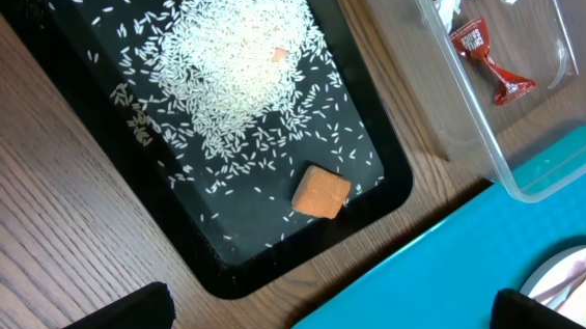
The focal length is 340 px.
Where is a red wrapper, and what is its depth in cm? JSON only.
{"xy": [471, 42], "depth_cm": 28.0}
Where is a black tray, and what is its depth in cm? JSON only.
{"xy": [235, 264], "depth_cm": 29.5}
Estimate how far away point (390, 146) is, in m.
0.280
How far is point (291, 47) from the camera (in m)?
0.266
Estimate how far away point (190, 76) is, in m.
0.255
